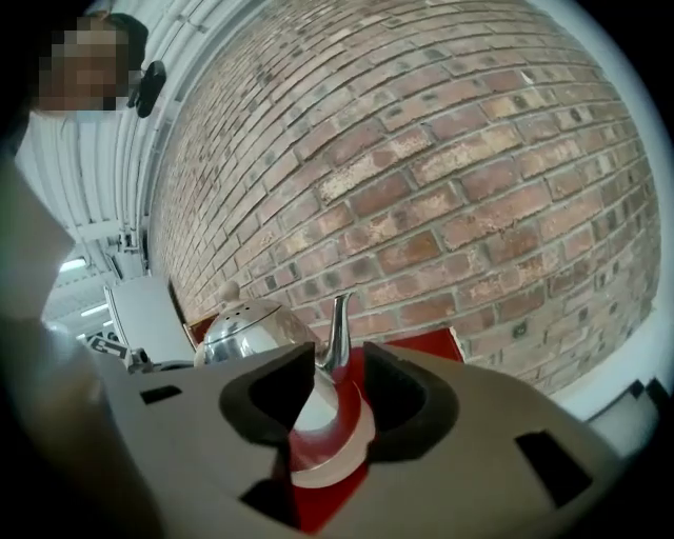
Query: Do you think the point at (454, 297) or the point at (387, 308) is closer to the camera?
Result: the point at (454, 297)
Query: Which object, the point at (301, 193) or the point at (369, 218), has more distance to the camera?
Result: the point at (301, 193)
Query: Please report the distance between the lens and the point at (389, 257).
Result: 28.2 cm
